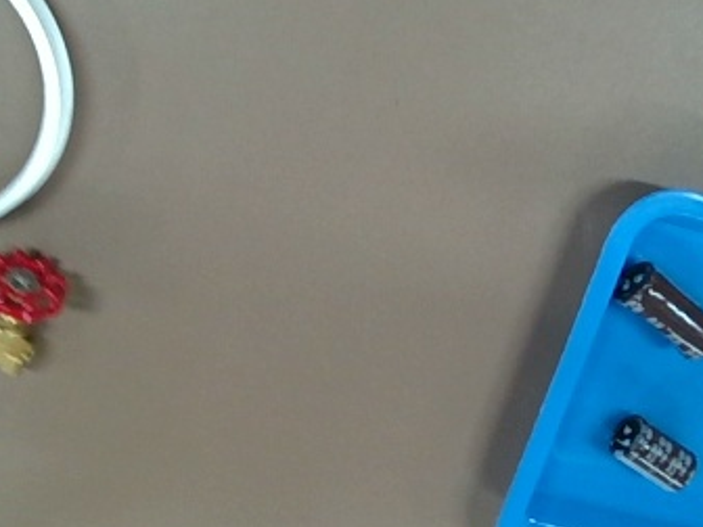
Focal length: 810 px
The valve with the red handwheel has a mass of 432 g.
- Check whether the distance from the camera to the spot at pixel (250, 78) is below 67 cm.
- Yes
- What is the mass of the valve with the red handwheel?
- 432 g
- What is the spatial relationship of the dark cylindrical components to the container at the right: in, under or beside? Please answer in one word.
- In
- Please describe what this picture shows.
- A plain grey-brown surface holds a blue tray containing two dark cylindrical components at the right, with a red-handled brass-coloured valve and part of a white ring-shaped object at the left.
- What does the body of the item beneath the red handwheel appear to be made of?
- Brass-like metal
- If I'm looking through this camera, how far away is the spot at pixel (199, 352)? Roughly is fine.
- 50 cm
- Estimate the distance between the camera and the blue tray located at (565, 473). Roughly is fine.
- 53 cm
